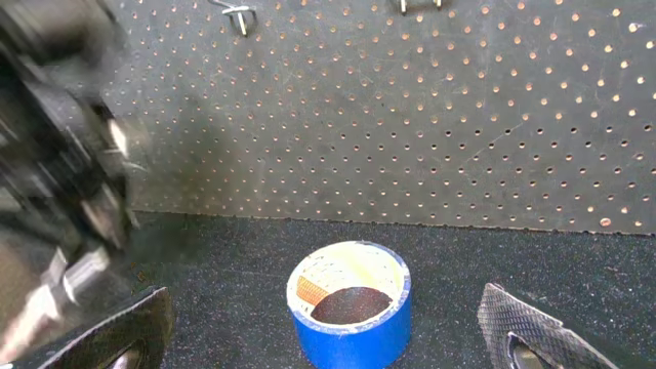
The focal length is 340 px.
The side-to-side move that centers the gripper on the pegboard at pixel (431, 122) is 8.2 centimeters to the right.
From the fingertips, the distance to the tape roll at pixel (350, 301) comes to 19.9 centimeters.
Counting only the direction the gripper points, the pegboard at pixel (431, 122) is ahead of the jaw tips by 23.8 centimeters.
